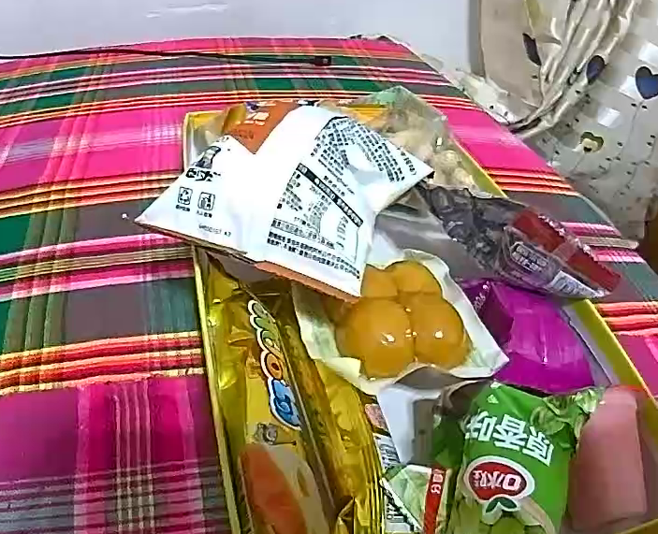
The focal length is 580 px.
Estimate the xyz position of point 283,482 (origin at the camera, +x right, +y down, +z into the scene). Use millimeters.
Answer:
(-12, 58, 147)

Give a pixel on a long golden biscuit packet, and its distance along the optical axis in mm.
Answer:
(285, 434), 160 mm

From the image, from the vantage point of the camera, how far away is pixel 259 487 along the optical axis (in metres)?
0.14

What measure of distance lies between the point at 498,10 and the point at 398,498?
77.2 centimetres

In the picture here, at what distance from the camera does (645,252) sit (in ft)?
3.35

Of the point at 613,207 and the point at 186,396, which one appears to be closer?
the point at 186,396

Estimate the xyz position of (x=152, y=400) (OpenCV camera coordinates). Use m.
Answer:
(-0.065, 0.048, 0.200)

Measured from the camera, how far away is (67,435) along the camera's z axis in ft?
0.60

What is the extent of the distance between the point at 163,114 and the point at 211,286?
0.25 meters

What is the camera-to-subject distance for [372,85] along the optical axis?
508 millimetres

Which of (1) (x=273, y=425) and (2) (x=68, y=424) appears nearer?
(1) (x=273, y=425)

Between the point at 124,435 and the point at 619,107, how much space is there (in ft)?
2.88

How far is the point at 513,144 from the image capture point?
0.44 metres

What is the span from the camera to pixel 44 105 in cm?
42.5

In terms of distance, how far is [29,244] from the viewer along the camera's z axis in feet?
0.89

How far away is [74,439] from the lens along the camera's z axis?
18.2 centimetres

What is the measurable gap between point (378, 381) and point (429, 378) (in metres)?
0.02

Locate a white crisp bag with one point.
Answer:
(294,191)

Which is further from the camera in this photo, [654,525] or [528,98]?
[528,98]
